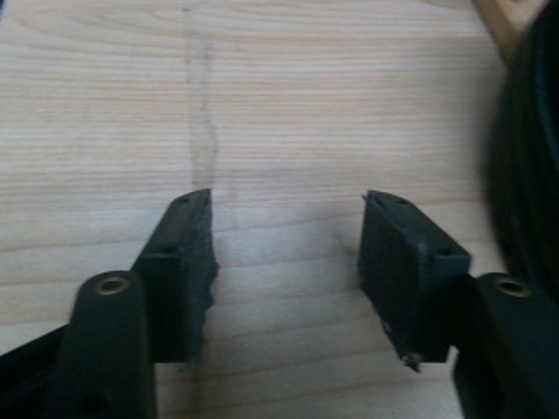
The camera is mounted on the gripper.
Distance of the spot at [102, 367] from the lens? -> That's 51 mm.
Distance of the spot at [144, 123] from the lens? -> That's 130 mm.
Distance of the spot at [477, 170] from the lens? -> That's 130 mm.
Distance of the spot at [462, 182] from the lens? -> That's 127 mm.
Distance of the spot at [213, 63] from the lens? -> That's 145 mm.
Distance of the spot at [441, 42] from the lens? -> That's 157 mm.
